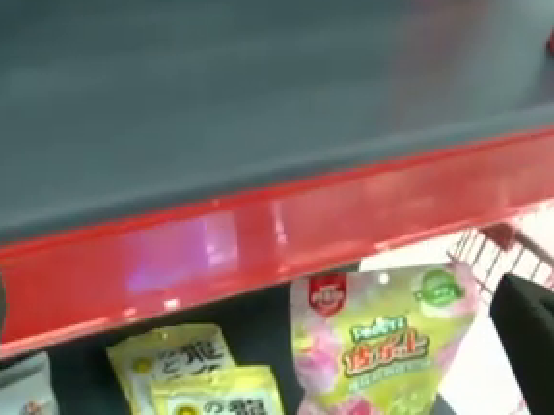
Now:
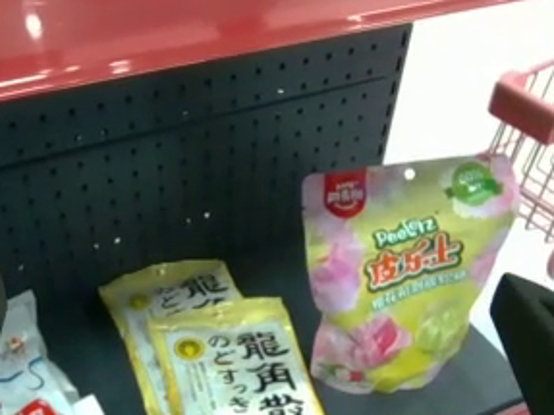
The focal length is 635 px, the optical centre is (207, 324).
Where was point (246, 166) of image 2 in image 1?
hidden
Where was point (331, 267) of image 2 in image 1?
[313, 356]
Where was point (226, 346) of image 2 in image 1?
[219, 412]
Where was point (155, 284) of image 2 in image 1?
[157, 348]
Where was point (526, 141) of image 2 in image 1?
[486, 249]
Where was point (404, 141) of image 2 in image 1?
hidden
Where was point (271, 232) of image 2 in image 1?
[264, 300]
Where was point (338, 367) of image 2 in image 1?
out of view
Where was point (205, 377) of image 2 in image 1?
out of view
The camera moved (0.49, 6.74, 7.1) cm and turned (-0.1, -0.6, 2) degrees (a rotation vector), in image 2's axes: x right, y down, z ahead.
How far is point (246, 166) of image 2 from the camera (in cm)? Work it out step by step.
Same point in image 1: hidden, so can't triangulate
Estimated depth: about 62.4 cm
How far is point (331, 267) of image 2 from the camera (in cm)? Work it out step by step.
Same point in image 1: (313, 356)
Lens distortion: small
Without the rotation = (313, 356) rotated by (0.1, 0.6, -2) degrees = (321, 351)
Shift in y = 351 - 267 = 84 px
Pixels from centre = 351 - 324 = 27 px
Depth = (focal length * move down - pixels from centre * move ahead) / shift = (635 * 6.74 - 27 * 7.1) / 84 = (4279.9 - 191.7) / 84 = 4088.2 / 84 = 48.7 cm
